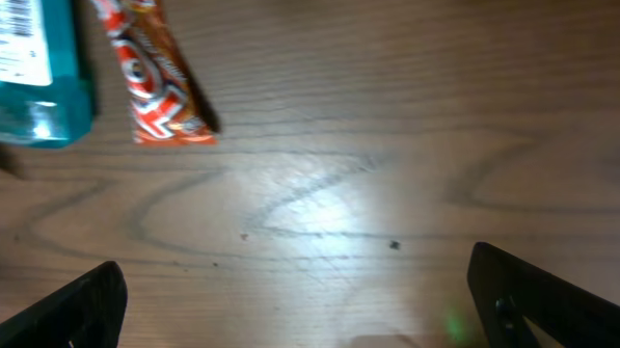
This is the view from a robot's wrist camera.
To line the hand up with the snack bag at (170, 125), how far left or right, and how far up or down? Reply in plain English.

Needs 0.067 m to the left and 0.009 m up to point at the snack bag at (170, 125).

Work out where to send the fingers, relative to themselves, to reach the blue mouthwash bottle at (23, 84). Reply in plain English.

0.144 m to the left, 0.033 m up and 0.109 m forward in the gripper frame.

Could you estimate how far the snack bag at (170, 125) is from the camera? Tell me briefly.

Looks like 0.193 m.

